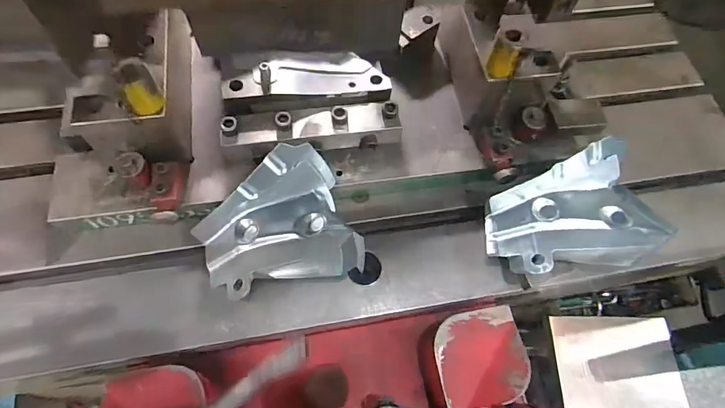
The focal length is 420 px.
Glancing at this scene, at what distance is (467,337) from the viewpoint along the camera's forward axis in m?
0.565

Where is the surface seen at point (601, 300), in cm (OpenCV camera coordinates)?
(50.4, 20.3, 89.6)

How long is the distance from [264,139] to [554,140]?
1.529 feet

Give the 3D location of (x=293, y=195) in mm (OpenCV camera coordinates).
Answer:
(-94, -11, 580)

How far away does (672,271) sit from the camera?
833mm

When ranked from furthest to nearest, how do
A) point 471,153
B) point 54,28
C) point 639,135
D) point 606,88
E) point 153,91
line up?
point 639,135
point 606,88
point 471,153
point 153,91
point 54,28

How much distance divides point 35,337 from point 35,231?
15.2 cm

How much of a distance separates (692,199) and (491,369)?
1.599ft

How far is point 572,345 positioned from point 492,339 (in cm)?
33.3

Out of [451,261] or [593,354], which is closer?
[451,261]

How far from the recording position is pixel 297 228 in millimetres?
547

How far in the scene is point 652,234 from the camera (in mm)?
551

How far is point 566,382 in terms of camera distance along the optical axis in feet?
2.555

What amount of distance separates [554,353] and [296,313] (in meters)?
0.514

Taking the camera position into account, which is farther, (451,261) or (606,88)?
(606,88)

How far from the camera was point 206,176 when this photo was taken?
24.27 inches

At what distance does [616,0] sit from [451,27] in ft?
1.446

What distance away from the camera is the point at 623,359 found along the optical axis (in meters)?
0.804

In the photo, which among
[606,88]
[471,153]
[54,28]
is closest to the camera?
[54,28]

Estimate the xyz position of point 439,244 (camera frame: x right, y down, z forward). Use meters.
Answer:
(0.115, 0.060, 0.635)

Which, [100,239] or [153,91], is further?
[100,239]

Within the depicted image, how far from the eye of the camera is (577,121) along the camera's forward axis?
677 millimetres

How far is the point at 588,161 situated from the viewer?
57.6 centimetres
